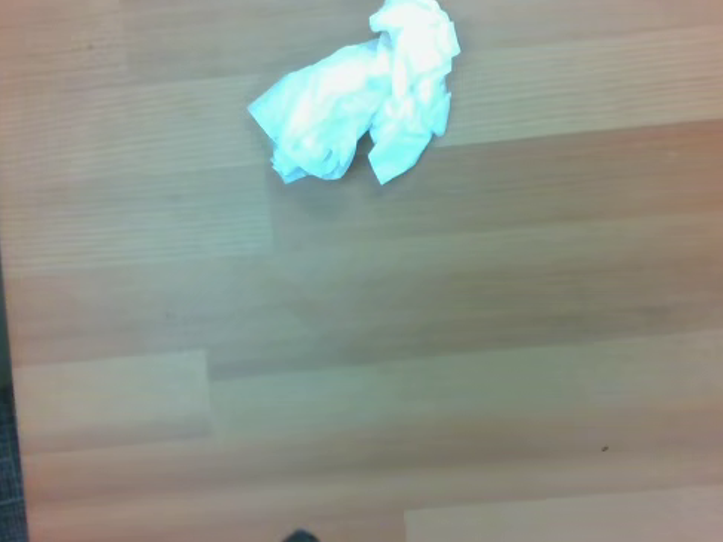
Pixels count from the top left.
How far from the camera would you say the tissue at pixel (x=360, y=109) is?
16 inches
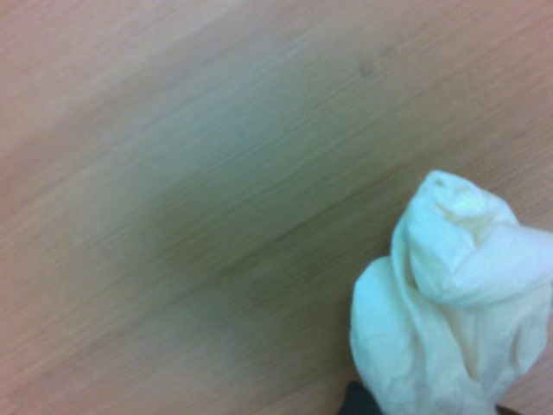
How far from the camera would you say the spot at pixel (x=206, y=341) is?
5 inches
